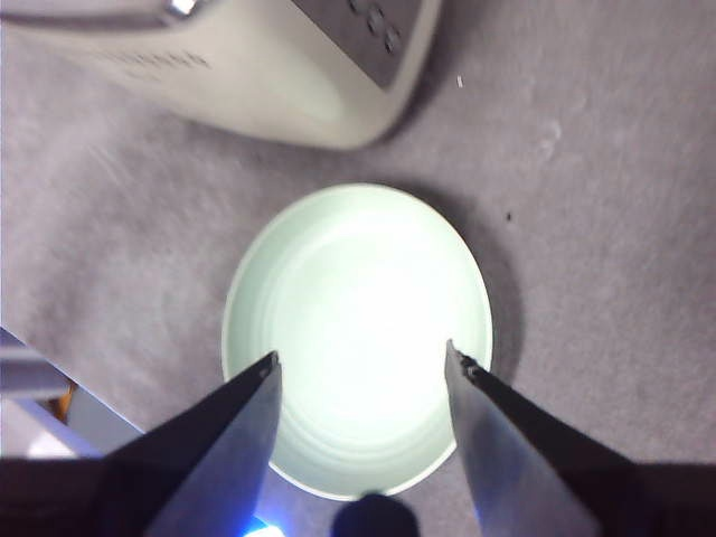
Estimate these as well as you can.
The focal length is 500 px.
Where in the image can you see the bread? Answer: This photo doesn't show any bread.
